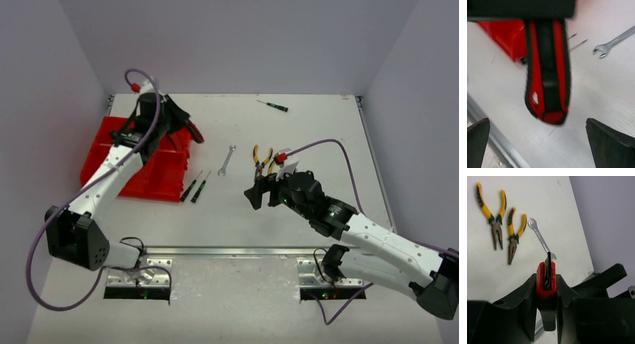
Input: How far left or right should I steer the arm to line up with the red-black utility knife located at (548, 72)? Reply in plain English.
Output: For the red-black utility knife located at (548, 72): 0.9 cm to the right.
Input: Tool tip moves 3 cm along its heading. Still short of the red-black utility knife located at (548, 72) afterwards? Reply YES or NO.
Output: NO
